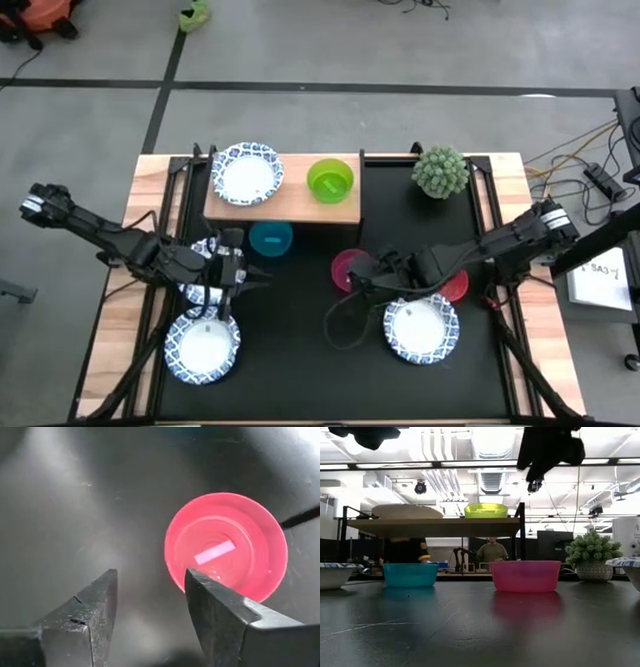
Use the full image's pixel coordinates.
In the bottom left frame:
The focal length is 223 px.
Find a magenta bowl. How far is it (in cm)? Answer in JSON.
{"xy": [258, 549], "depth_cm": 24.5}
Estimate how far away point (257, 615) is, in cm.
6.3
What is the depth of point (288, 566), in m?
0.253
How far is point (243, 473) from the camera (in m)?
0.275
